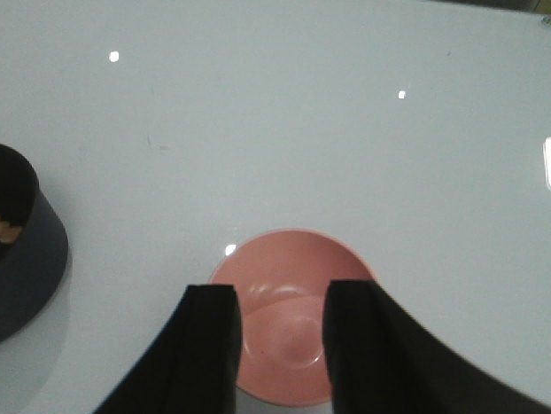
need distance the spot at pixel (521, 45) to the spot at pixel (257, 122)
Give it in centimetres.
39 centimetres

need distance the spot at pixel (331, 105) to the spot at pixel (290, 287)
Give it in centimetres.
26 centimetres

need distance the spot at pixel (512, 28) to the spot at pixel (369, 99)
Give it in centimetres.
27 centimetres

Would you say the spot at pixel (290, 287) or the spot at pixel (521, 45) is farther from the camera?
The spot at pixel (521, 45)

